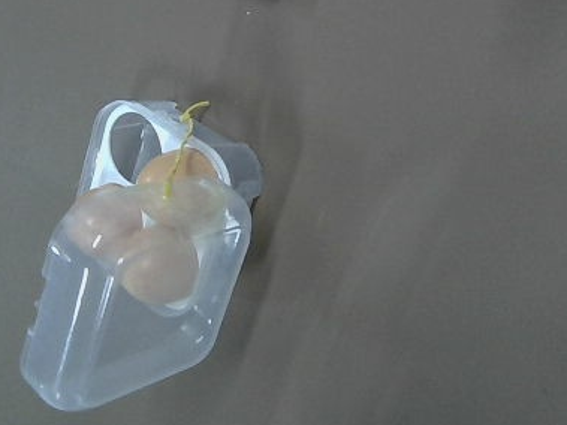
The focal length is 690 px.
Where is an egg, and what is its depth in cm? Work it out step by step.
Pixel: (159, 270)
Edge pixels: (151, 302), (169, 228)
Size in the image = sqrt((169 - 151)^2 + (302 - 228)^2) = 76 px
Real size ≈ 3.3 cm
Depth = focal length * real size / size in the image = 690 * 3.3 / 76 = 30.0 cm
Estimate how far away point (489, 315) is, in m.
0.313
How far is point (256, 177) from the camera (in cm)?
38.0
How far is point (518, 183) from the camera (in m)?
0.301
